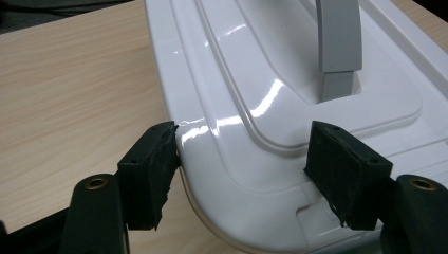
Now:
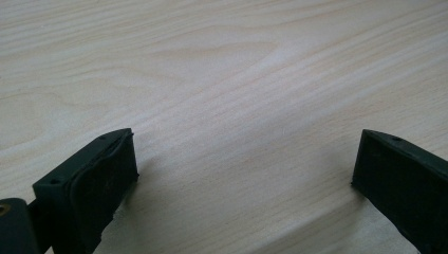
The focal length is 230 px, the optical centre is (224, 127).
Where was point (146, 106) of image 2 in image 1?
out of view
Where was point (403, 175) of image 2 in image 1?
on the gripper
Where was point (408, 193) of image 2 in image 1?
on the gripper
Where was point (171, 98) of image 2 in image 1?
out of view
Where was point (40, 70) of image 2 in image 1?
out of view
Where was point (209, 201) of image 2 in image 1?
out of view
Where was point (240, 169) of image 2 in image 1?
out of view
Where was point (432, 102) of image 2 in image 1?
out of view
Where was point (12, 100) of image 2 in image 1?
out of view
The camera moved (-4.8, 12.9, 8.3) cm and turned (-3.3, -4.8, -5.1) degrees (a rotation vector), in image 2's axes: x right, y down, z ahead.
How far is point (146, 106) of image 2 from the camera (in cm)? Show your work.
In image 1: out of view, so can't triangulate
Depth by eye ≈ 11.7 cm
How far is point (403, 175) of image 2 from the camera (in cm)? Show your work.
In image 1: it moves with the camera, so can't triangulate
Depth by eye ≈ 6.7 cm
